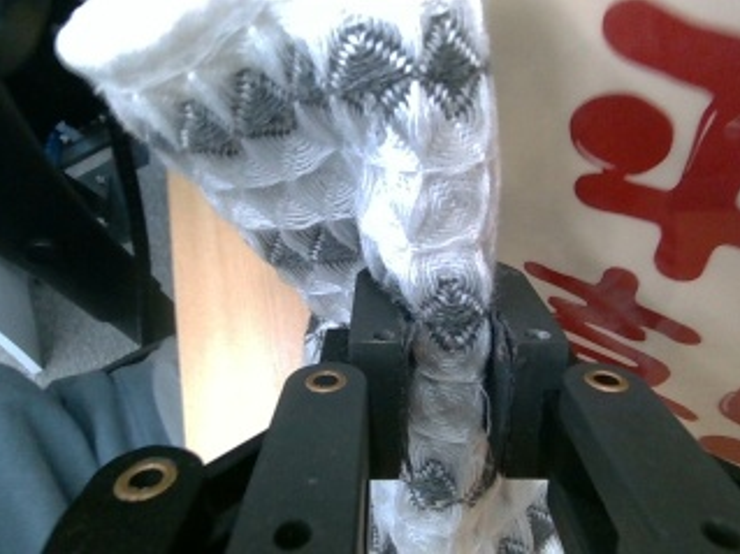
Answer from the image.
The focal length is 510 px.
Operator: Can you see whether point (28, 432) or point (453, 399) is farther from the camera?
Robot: Point (28, 432).
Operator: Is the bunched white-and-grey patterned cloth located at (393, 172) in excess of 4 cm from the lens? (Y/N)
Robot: Y.
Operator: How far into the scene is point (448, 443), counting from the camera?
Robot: 8.6 cm.
